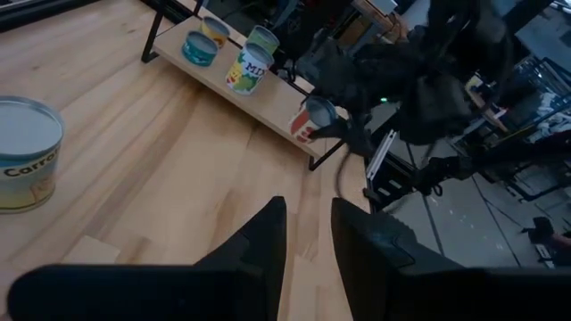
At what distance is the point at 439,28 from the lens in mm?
333

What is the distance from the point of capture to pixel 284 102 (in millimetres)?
664

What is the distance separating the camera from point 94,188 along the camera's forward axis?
35.0cm

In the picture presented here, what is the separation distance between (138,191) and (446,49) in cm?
42.1

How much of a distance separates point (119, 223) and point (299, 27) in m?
0.542

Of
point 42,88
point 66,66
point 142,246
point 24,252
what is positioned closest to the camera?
point 24,252

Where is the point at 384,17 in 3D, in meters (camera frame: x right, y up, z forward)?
(0.691, 1.043, 2.051)

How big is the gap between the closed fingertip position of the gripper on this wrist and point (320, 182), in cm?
53.4

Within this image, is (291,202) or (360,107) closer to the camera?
(360,107)

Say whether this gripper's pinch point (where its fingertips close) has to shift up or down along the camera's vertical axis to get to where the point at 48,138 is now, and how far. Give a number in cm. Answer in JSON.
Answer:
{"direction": "up", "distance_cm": 4.1}

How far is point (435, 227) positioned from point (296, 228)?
2674 mm

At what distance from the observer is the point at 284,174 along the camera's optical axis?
0.580 m

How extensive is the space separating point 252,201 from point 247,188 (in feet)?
0.087

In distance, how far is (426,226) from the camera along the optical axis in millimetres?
2628

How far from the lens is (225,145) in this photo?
53.1 centimetres

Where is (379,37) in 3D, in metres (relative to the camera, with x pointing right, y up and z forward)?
(0.698, 0.955, 2.174)

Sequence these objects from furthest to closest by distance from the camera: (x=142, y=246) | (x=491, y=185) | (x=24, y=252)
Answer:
(x=491, y=185)
(x=142, y=246)
(x=24, y=252)

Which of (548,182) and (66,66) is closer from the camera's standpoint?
(66,66)

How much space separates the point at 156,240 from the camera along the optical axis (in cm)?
35.8

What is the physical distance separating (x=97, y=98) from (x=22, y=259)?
24.8cm

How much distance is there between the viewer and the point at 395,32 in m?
2.256

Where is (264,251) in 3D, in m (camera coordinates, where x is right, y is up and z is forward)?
(-0.005, -0.020, 0.065)

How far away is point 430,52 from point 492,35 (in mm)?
69

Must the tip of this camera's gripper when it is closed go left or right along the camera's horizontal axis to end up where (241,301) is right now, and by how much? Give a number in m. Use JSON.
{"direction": "left", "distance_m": 0.017}

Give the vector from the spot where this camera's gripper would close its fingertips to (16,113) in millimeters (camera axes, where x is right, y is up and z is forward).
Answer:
(-255, 64, 149)

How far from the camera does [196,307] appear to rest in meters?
0.036

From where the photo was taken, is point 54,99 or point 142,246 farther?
point 54,99
